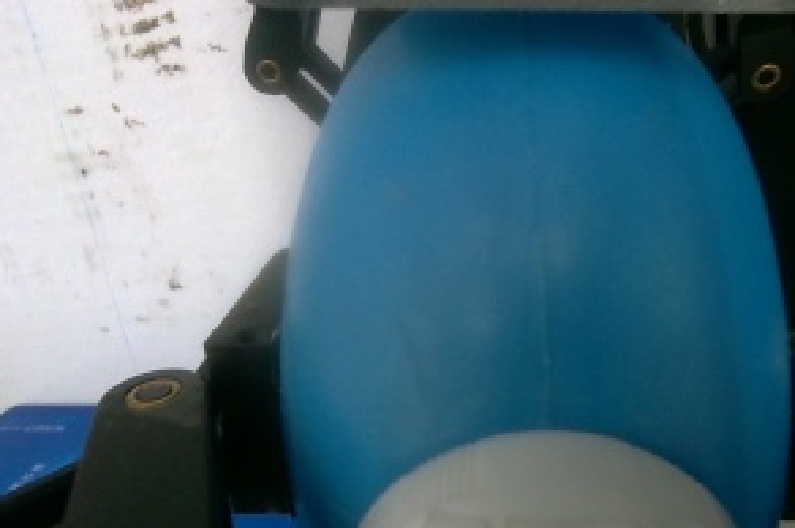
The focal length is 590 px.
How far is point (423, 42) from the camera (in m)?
0.073
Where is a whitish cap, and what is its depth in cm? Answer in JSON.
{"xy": [548, 513], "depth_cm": 5.2}
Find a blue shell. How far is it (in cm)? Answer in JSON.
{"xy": [529, 273], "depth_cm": 6.4}
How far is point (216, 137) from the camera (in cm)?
30.1
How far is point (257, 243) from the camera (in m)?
0.318
